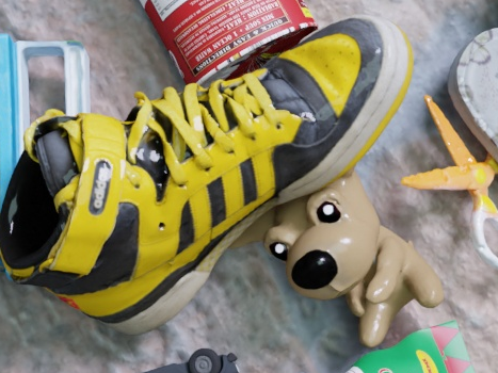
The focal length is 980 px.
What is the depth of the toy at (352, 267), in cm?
57.5
